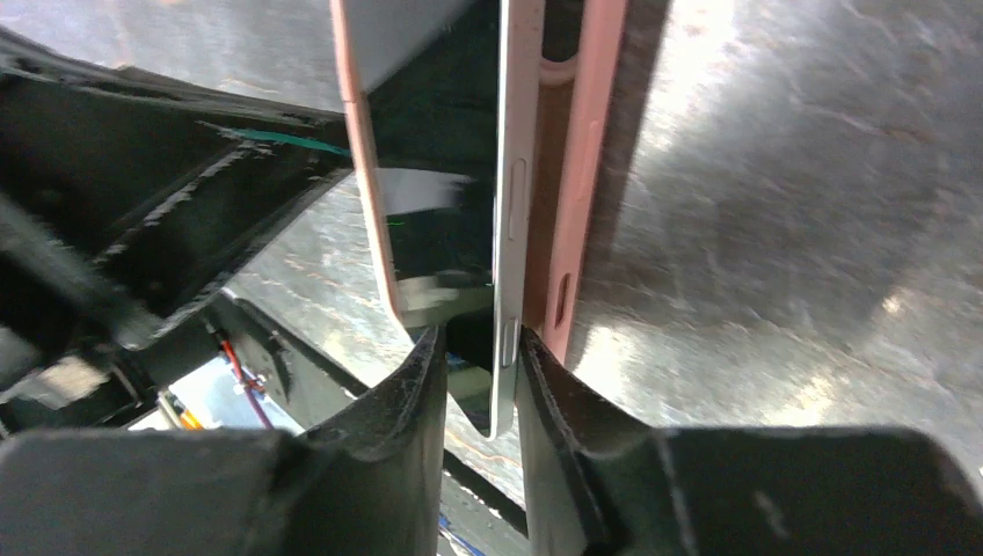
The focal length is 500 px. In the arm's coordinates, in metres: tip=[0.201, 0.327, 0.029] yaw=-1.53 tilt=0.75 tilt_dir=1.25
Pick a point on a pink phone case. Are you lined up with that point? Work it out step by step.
Pink phone case: pixel (605, 58)
Where the gripper would land if it went straight down: (482, 338)
Error right in the image ≈ 0.022 m
Error up in the image ≈ 0.080 m
Image right, in the arm's axes = (cos(yaw), sin(yaw)) = (cos(-1.53), sin(-1.53)) = (0.041, -0.999)
Image up, in the arm's axes = (-sin(yaw), cos(yaw)) = (0.999, 0.041)
Move = error right × image right + error up × image up = 0.022 × (0.041, -0.999) + 0.080 × (0.999, 0.041) = (0.081, -0.019) m
New position = tip + move = (0.201, 0.327) + (0.081, -0.019) = (0.282, 0.308) m
Distance to move = √(0.081² + (-0.019)²) = 0.083 m
Lined up (within 0.02 m)? 0.083 ≥ 0.02, so no
